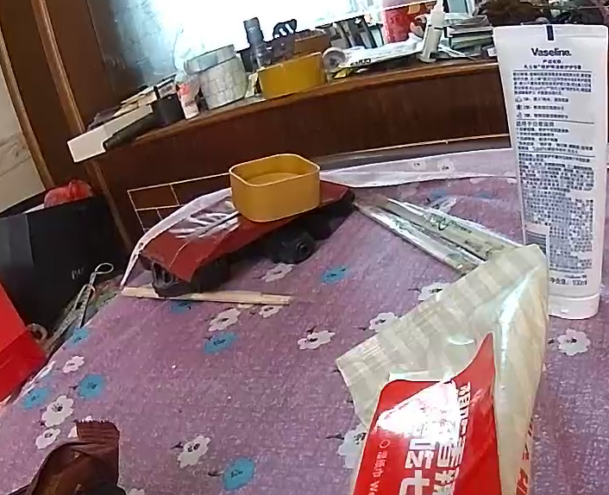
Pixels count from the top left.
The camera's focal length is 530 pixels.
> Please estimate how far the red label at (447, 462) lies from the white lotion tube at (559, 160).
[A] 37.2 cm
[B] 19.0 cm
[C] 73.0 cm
[B] 19.0 cm
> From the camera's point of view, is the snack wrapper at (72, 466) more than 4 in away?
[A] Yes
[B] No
[A] Yes
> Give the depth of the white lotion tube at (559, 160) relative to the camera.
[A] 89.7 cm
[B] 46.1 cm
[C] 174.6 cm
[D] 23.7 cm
[D] 23.7 cm
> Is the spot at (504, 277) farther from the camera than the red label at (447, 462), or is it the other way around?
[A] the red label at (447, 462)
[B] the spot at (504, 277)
[B] the spot at (504, 277)
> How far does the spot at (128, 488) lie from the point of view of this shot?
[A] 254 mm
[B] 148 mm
[A] 254 mm
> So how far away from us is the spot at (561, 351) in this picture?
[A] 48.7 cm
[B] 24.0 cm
[B] 24.0 cm
